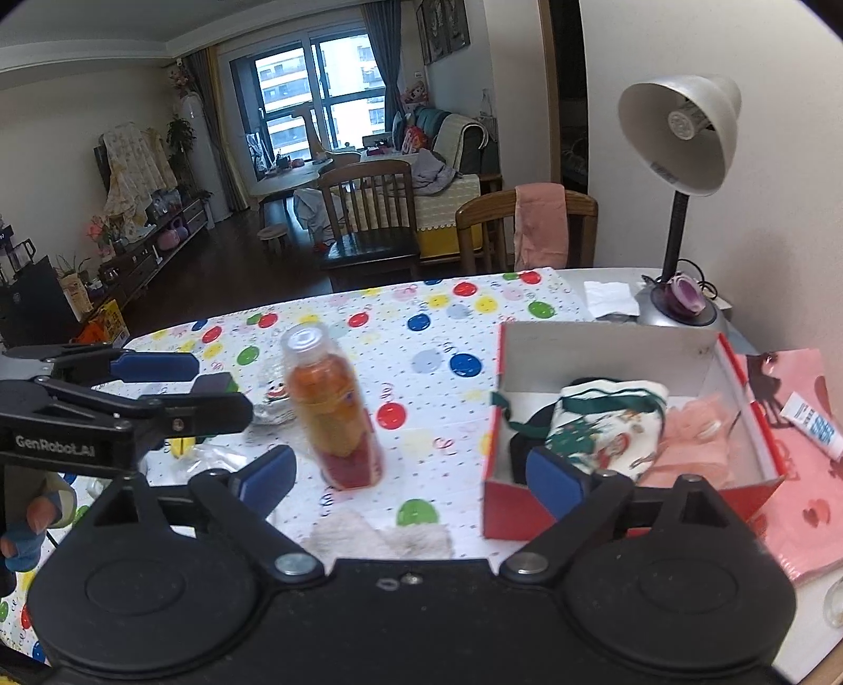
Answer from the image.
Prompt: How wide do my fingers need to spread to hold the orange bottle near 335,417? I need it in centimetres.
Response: about 6.2 centimetres

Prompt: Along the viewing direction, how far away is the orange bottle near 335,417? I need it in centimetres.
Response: about 34.2 centimetres

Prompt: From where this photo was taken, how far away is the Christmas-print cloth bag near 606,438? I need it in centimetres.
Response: about 31.0 centimetres

